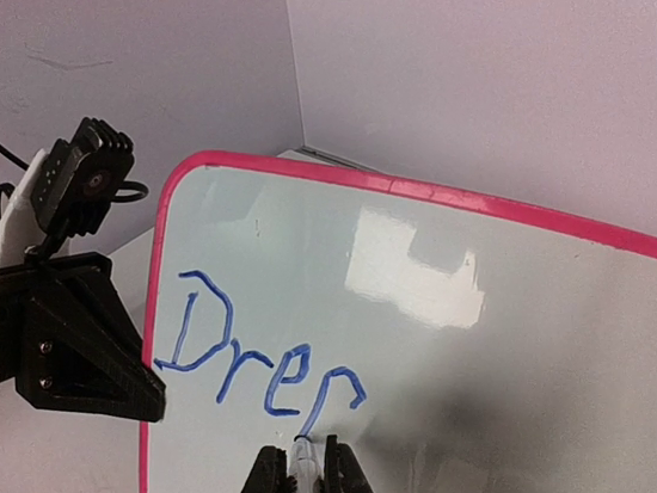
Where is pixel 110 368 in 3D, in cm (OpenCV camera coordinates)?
(-9.5, 5.3, 15.7)

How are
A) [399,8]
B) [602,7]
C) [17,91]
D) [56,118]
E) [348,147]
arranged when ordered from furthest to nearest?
[348,147] → [399,8] → [56,118] → [17,91] → [602,7]

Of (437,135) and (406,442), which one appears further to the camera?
(437,135)

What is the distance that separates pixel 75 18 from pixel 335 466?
551mm

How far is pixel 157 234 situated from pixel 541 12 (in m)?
0.456

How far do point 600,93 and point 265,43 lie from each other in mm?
502

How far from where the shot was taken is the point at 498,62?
0.444 m

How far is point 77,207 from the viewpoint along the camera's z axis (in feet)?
0.531

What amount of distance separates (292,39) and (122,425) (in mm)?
632

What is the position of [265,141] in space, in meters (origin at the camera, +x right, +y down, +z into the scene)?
(-0.110, -0.187, 0.708)

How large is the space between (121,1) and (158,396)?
503 mm

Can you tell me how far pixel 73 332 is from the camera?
0.154m

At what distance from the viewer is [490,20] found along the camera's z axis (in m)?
0.419

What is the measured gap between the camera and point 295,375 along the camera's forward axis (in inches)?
5.33

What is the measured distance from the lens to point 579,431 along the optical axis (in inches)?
3.89

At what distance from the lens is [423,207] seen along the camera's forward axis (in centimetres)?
11.7

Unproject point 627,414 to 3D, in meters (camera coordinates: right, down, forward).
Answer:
(0.089, 0.049, 0.093)

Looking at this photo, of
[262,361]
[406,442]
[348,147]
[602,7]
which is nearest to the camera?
[406,442]

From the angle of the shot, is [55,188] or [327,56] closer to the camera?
[55,188]

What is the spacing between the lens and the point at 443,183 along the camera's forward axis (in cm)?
60.5

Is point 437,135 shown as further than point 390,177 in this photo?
Yes

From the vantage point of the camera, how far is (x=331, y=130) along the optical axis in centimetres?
71.3

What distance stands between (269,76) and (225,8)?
147 mm
